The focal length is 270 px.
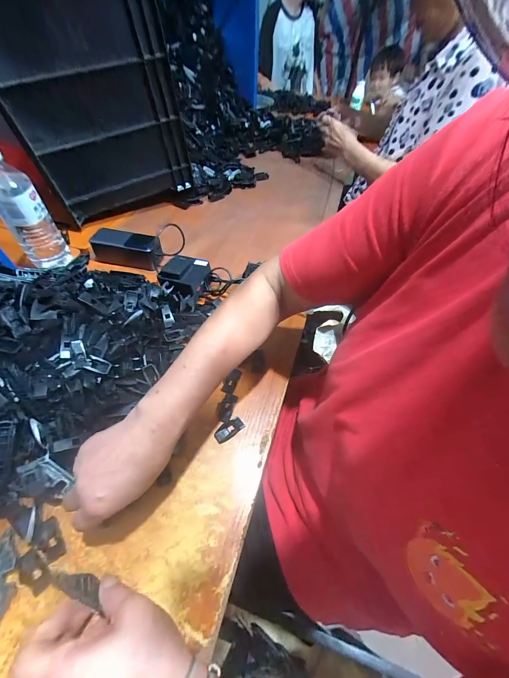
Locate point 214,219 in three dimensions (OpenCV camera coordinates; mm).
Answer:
(-103, -306, 691)

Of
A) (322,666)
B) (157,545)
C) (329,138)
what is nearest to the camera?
(157,545)

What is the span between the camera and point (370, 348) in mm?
259

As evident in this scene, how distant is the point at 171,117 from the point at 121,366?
0.54 m

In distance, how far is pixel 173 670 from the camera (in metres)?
0.20

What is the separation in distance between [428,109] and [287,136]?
572 mm

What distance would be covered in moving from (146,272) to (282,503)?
1.622 feet

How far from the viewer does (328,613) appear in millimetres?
345

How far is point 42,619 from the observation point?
0.26 m

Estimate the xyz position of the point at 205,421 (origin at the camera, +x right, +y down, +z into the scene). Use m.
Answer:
(-0.069, 0.117, 0.380)

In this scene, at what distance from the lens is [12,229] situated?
472 millimetres

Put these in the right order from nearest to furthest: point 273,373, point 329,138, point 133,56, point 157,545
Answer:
point 157,545 < point 273,373 < point 133,56 < point 329,138

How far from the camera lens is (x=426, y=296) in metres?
0.21

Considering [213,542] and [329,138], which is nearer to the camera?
[213,542]

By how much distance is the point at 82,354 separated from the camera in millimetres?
368

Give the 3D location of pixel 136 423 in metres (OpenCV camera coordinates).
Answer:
(-0.116, 0.083, 0.264)

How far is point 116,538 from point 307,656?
63.6 centimetres

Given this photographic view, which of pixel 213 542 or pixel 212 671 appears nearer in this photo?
pixel 212 671

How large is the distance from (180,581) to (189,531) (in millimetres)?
42

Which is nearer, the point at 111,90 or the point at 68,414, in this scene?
the point at 68,414

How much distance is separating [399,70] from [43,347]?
2.55m

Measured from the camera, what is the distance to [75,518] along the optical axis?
0.26m

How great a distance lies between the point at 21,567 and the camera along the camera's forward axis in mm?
278
